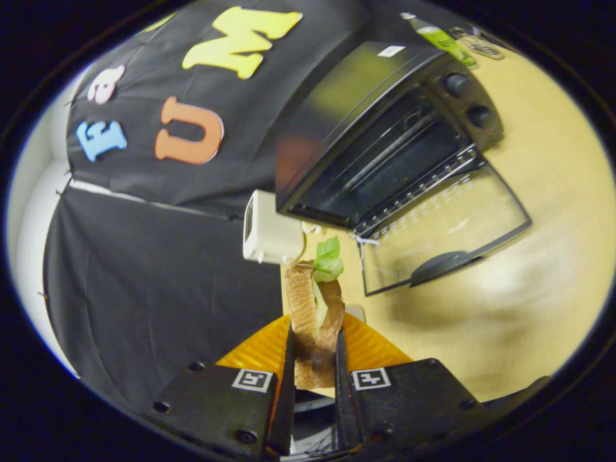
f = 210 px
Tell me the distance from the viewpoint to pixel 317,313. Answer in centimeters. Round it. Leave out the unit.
12

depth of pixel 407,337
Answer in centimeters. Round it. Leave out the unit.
26

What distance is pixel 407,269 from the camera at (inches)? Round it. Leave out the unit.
12

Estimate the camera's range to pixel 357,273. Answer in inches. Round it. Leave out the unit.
16

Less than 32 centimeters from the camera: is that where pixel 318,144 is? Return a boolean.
True

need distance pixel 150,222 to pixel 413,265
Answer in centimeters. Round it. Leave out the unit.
114

